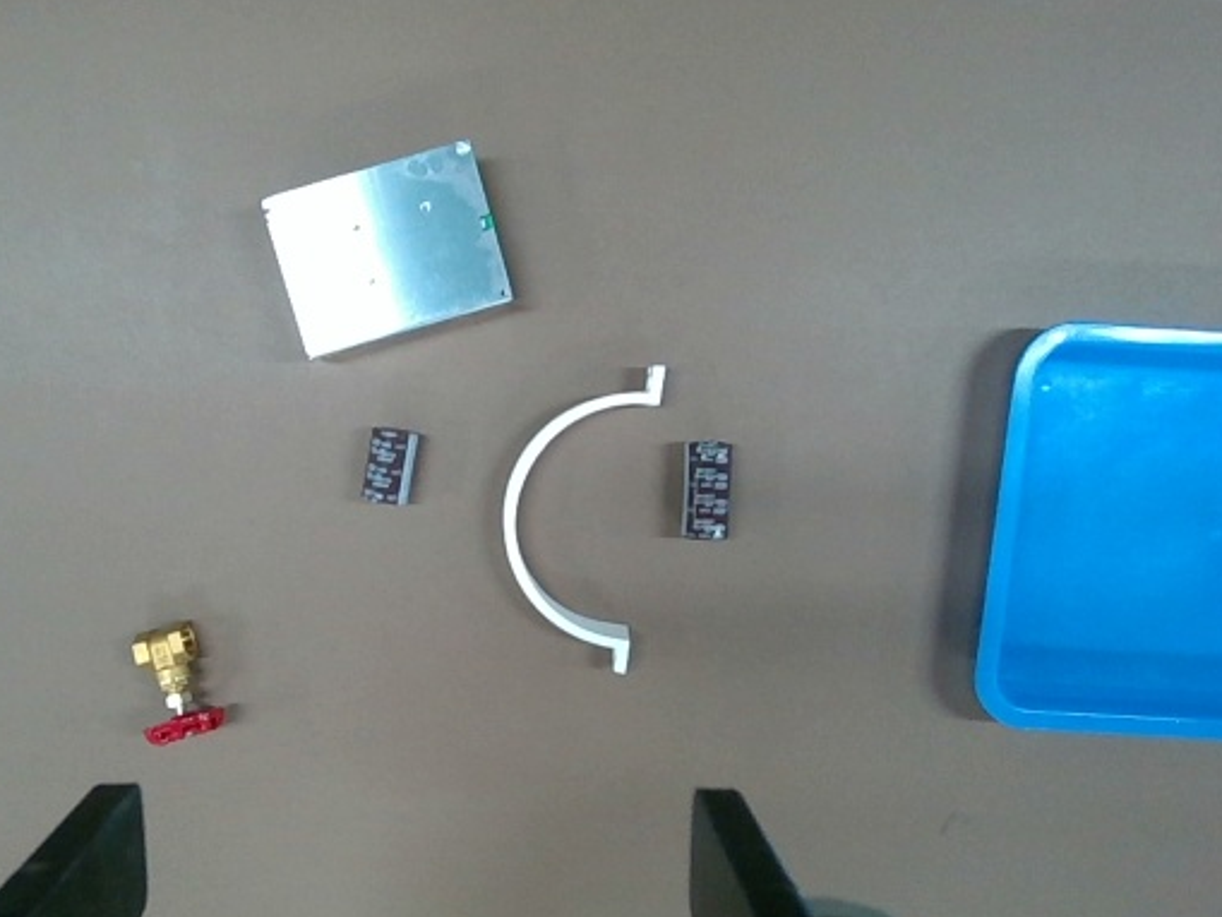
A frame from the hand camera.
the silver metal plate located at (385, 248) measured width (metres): 0.13
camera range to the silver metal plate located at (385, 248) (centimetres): 56
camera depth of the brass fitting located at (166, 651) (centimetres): 61
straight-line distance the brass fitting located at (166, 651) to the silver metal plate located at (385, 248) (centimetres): 29
